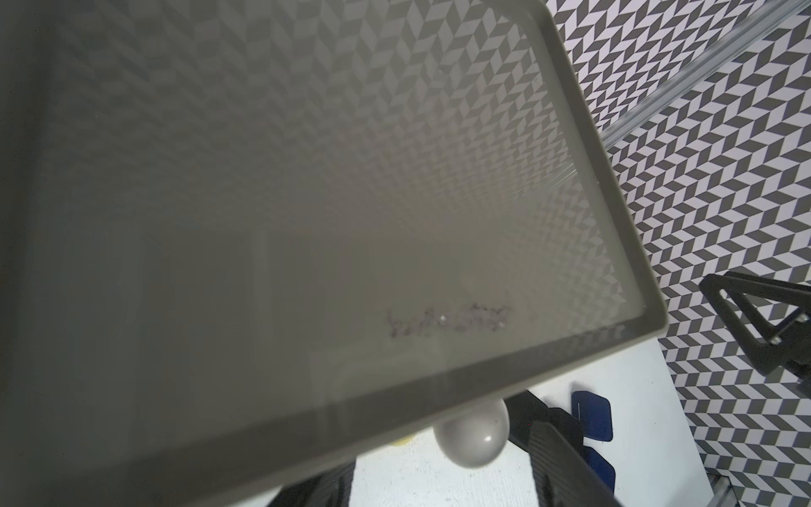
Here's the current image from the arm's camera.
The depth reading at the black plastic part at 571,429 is 35.7 cm.
